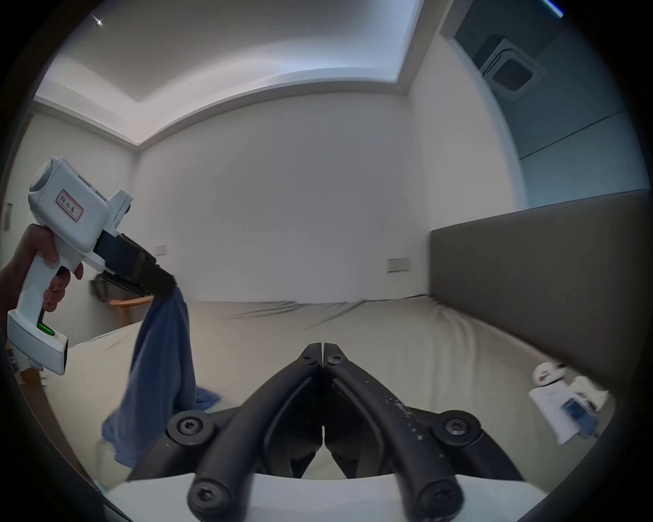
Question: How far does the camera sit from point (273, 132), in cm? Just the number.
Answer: 138.9

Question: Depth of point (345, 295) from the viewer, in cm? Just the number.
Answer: 142.7

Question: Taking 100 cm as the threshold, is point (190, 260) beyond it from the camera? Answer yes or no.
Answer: yes

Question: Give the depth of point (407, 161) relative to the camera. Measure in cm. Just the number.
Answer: 135.0

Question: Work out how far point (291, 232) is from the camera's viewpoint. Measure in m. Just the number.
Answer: 1.422

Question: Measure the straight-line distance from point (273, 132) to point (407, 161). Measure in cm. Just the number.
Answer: 115.8

